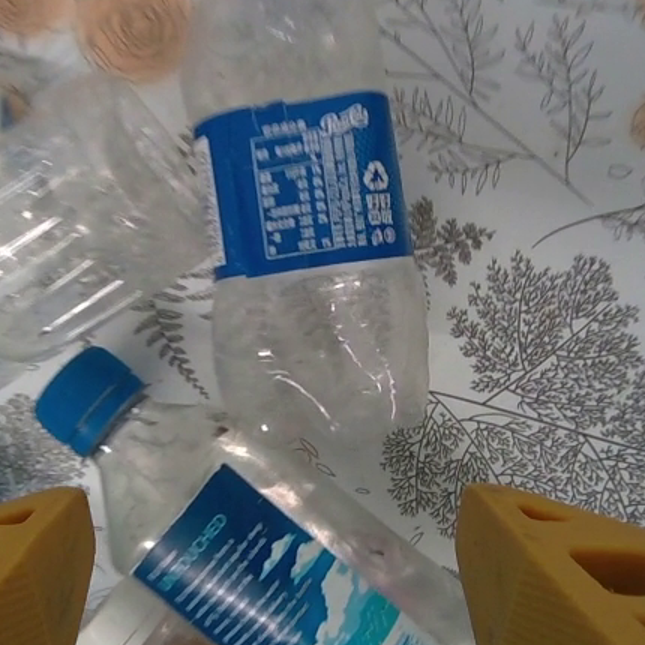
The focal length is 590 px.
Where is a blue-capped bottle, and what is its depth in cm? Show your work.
Pixel: (321, 342)
Opposite edges: (212, 201), (400, 179)
Size in pixels = sqrt((400 - 212)^2 + (201 - 179)^2) = 189 px
Real size ≈ 4.7 cm
Distance = focal length * real size / size in pixels = 590 * 4.7 / 189 = 14.7 cm
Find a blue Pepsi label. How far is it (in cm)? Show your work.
Pixel: (302, 174)
Opposite edges: (211, 197), (399, 171)
Size in pixels = sqrt((399 - 211)^2 + (197 - 171)^2) = 190 px
Real size ≈ 4.7 cm
Distance = focal length * real size / size in pixels = 590 * 4.7 / 190 = 14.6 cm
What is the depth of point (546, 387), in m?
0.20
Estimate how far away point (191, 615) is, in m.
0.16
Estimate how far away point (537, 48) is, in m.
0.19
